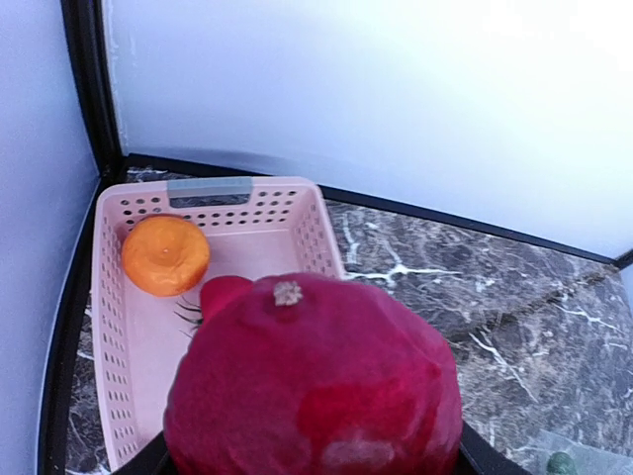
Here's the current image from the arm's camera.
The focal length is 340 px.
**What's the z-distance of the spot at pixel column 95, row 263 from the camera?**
About 9.2 in.

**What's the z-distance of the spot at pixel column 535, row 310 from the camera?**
About 18.2 in.

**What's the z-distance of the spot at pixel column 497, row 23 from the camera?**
About 9.7 in.

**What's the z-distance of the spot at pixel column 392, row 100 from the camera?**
About 13.6 in.

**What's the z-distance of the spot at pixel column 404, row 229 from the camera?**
About 17.9 in.

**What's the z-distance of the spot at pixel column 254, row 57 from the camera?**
About 11.9 in.

